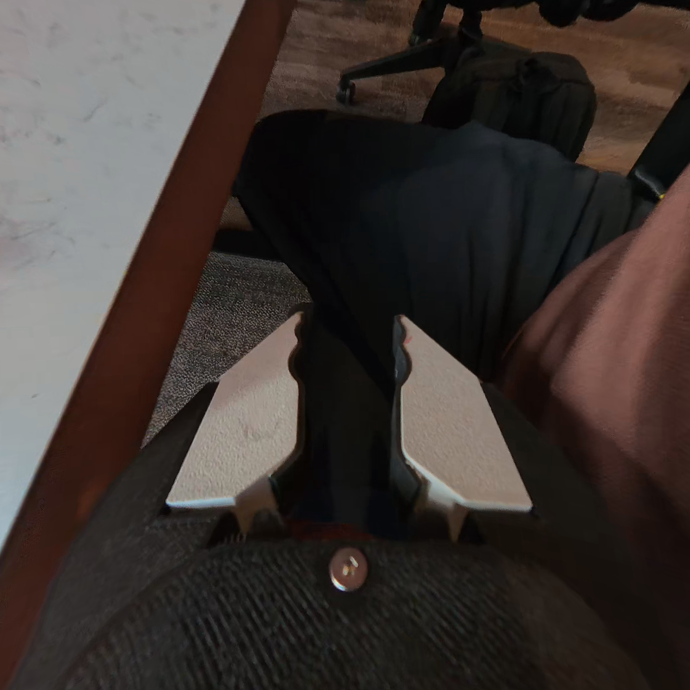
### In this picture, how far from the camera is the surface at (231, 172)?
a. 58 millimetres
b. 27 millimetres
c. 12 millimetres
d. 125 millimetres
d

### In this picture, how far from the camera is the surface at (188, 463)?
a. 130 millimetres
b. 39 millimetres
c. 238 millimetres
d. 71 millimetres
d

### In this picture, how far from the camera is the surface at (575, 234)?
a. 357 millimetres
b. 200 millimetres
b

